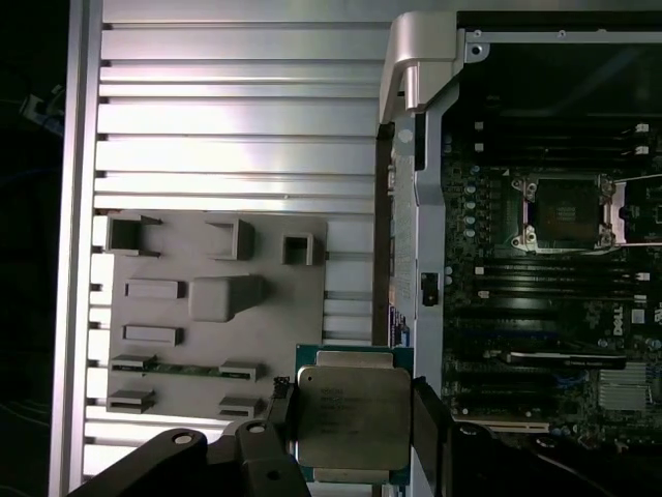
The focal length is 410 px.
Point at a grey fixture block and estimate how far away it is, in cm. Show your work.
Location: (221, 297)
Edges: (226, 276), (226, 321)
Size in pixels = 321 - 276 = 45 px
Physical size ~ 3.0 cm
Distance = focal length * physical size / size in pixels = 410 * 3.0 / 45 = 27.3 cm
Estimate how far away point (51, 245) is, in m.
1.276
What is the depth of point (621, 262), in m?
0.381
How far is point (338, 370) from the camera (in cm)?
15.3
